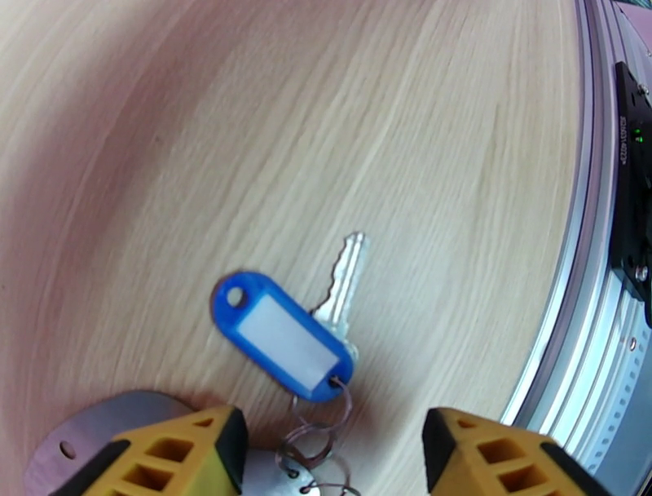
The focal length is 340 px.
1. Depth reading at the aluminium rail near (587, 311) (millimeters)? Use a full sentence.
From the viewpoint of this photo, the aluminium rail near (587, 311) is 145 mm away.
2. Along the viewing direction, how far away is point (296, 413) (millimeters)? Use a full sentence.
Point (296, 413) appears at a camera distance of 101 mm.
3. Depth to the blue tag near (285, 334), please. Report lengths in millimeters. Use a full sentence.
The distance from the camera to the blue tag near (285, 334) comes out to 96 mm.
4. depth of point (190, 223)
Report lengths in millimeters. Use a full sentence.
From the viewpoint of this photo, point (190, 223) is 93 mm away.
5. how far away is point (345, 256) from the camera in this shot
Report lengths in millimeters. Use a full sentence.
From the lens, point (345, 256) is about 105 mm away.
